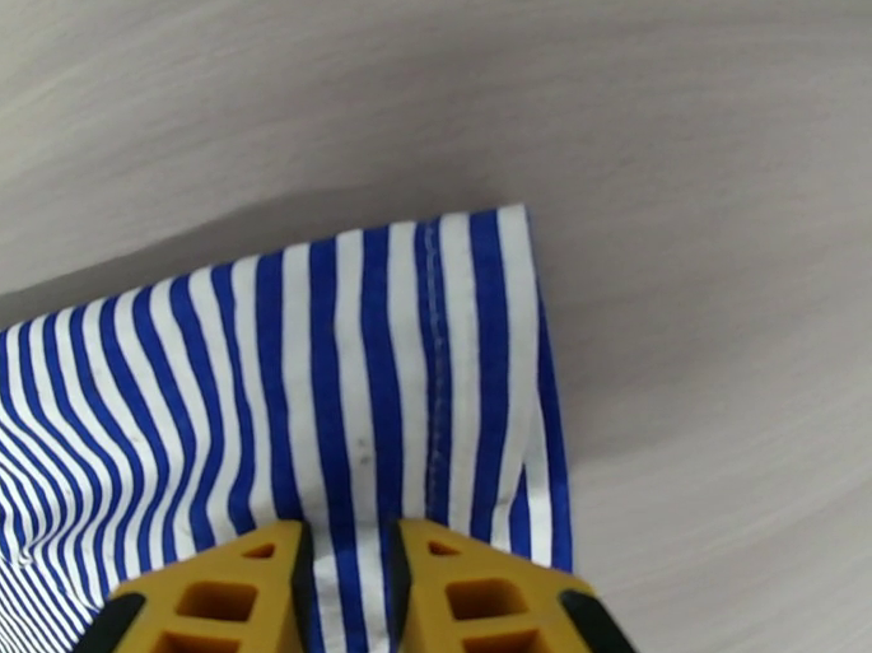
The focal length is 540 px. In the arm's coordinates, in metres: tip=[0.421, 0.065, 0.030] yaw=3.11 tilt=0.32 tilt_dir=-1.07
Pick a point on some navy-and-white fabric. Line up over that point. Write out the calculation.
Navy-and-white fabric: pixel (357, 379)
Where the gripper would land: (376, 533)
Error right in the image ≈ -0.003 m
Error up in the image ≈ 0.031 m
Image right, in the arm's axes = (cos(yaw), sin(yaw)) = (cos(3.11), sin(3.11)) = (-1.000, 0.032)
Image up, in the arm's axes = (-sin(yaw), cos(yaw)) = (-0.032, -1.000)
Move = error right · image right + error up · image up = -0.003 · (-1.000, 0.032) + 0.031 · (-0.032, -1.000) = (0.002, -0.031) m
Goal = tip + move = (0.421, 0.065) + (0.002, -0.031) = (0.423, 0.034) m
Length of the move = √(0.002² + (-0.031)²) = 0.031 m
Lined up before the move (within 0.02 m)? 0.031 ≥ 0.02, so no
